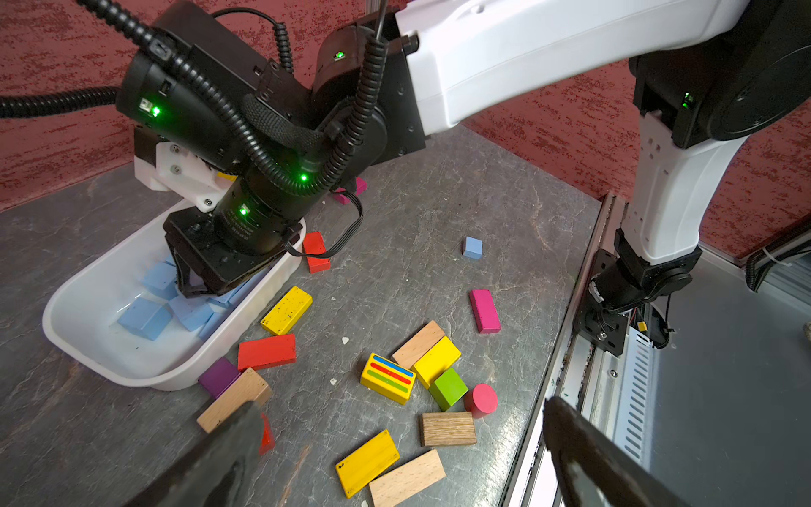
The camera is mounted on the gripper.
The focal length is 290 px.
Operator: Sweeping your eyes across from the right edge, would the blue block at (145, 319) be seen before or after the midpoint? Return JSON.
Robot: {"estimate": "after"}
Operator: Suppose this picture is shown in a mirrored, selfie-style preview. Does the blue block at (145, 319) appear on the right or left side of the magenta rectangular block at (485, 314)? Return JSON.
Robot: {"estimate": "right"}
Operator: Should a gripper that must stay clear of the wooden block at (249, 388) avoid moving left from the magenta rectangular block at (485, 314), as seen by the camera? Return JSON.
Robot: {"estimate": "yes"}
